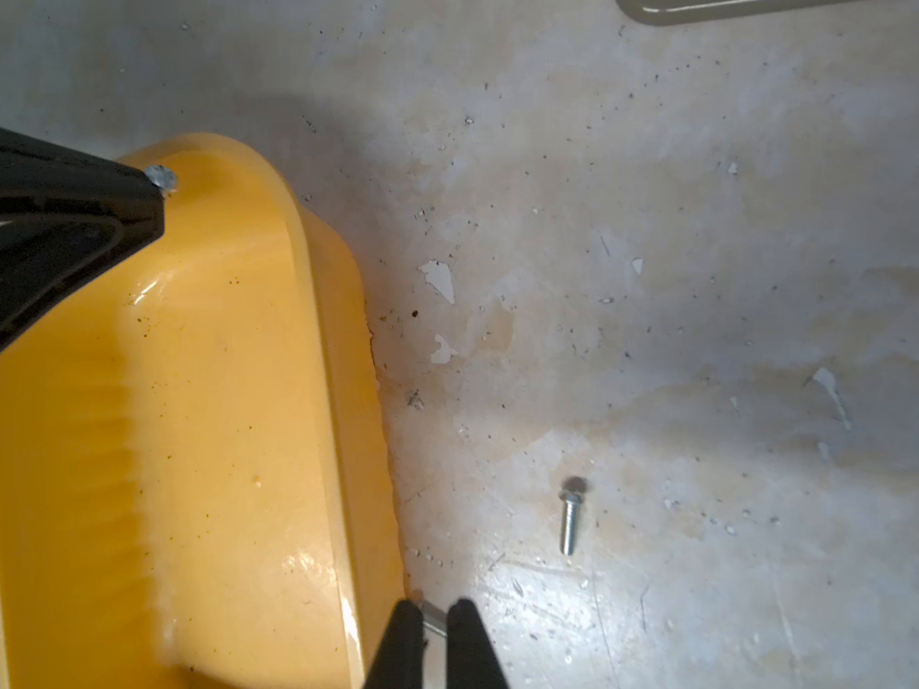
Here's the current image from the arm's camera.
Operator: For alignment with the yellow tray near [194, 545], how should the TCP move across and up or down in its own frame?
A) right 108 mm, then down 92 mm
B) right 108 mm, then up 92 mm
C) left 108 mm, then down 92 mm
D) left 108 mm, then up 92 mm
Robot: C)
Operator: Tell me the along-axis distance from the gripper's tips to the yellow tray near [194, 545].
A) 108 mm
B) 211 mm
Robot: A)
